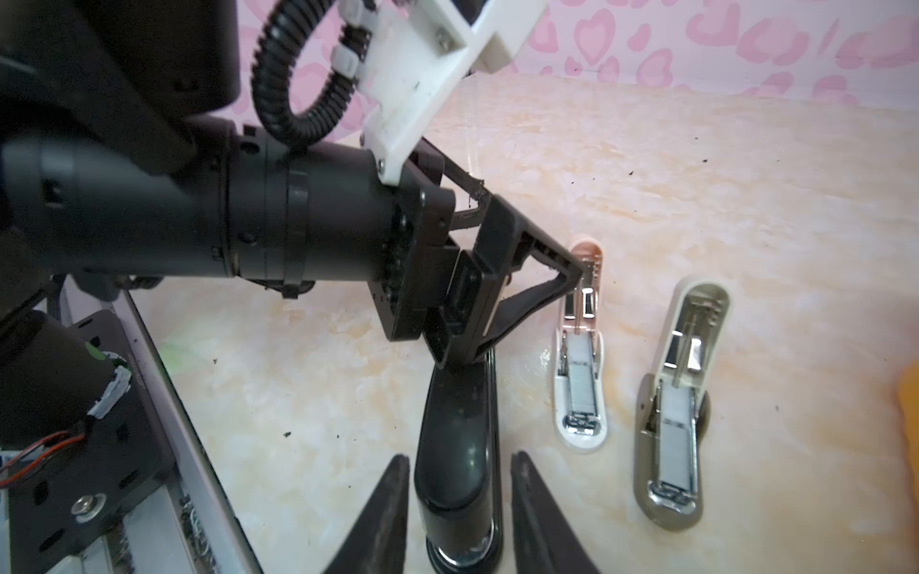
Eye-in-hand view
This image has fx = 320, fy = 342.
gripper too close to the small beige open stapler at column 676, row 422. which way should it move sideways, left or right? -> left
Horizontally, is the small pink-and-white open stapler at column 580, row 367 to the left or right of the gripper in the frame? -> right
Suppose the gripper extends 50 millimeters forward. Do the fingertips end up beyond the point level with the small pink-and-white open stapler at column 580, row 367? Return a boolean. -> false
